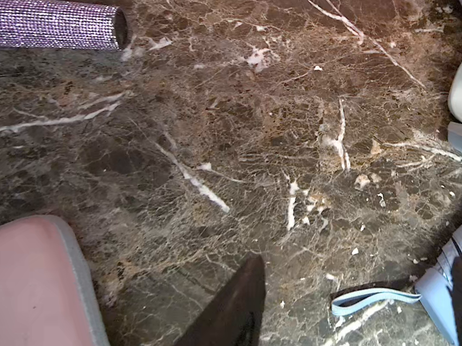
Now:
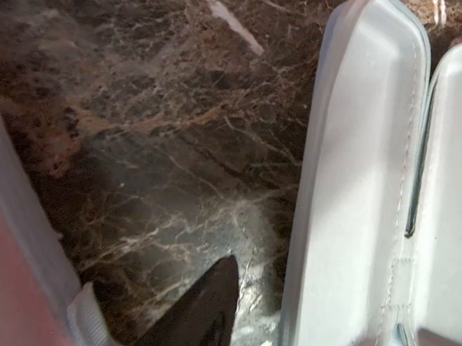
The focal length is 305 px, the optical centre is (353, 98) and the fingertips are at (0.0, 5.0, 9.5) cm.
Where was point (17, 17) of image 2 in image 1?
[101, 215]
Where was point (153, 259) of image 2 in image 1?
out of view
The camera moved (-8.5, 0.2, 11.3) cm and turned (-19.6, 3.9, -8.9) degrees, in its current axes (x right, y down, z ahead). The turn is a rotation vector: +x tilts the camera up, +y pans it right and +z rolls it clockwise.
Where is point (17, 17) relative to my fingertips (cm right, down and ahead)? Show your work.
Same point in image 1: (101, 215)
Lens distortion: small
Corrected for the turn = (101, 215) rotated by (19.6, -3.9, 8.9) degrees = (70, 68)
Parallax in x = 70 − 17 = 53 px
Pixels from centre = 70 − 353 = -283 px
Depth = (focal length × move right − pixels from centre × move ahead) ÷ parallax = (305 × (-8.5) − (-283) × 11.3) ÷ 53 = (-2592.5 − (-3197.9)) ÷ 53 = 605.4 ÷ 53 = 11.4 cm
Right of the camera ≈ -12.6 cm
Down from the camera ≈ -2.8 cm
Offset = (right, down, depth) − fingertips = (-12.6, -2.8, 11.4) − (0.0, 5.0, 9.5) = (-12.6, -7.8, 1.9) cm
Is that point where the fingertips would close? no
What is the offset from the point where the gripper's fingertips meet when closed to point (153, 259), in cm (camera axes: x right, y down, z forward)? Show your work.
Same point in image 1: out of view, so can't triangulate
Depth by eye ≈ 13.4 cm
Right of the camera ≈ -8.8 cm
Down from the camera ≈ 6.7 cm
Offset = (right, down, depth) − fingertips = (-8.8, 6.7, 13.4) − (0.0, 5.0, 9.5) = (-8.8, 1.7, 3.9) cm
Is that point where the fingertips would close? no
